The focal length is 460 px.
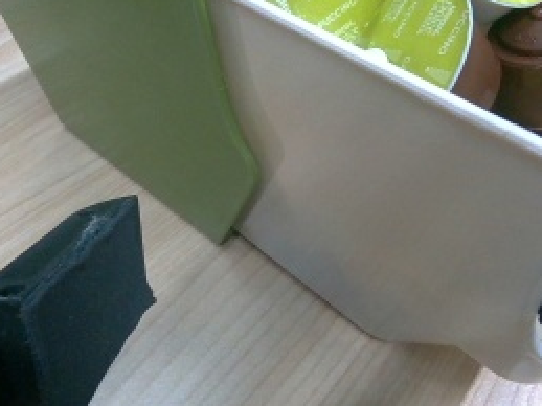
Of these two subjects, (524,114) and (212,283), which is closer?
(524,114)

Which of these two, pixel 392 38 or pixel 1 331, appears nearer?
pixel 1 331

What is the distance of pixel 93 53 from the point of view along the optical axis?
0.154m

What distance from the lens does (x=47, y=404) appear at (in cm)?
6.7

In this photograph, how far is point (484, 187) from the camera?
7.4 cm

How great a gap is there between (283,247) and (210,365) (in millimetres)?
49

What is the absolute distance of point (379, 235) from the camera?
0.105 m

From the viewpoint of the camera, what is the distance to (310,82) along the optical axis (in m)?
0.087

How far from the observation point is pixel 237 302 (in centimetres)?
17.7

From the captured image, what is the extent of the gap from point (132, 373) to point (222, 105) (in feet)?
0.340

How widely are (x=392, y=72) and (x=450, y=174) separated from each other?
0.067 ft

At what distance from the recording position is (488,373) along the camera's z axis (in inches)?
6.07

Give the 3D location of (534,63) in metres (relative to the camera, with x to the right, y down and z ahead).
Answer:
(0.079, -0.042, 0.132)

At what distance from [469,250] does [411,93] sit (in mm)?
35

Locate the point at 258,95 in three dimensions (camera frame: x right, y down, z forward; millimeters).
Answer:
(-3, -24, 101)

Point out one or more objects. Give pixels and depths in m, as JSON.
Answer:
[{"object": "tray wall", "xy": [396, 197], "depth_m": 0.091}]

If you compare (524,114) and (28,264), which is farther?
(524,114)

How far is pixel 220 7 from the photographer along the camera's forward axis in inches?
3.60
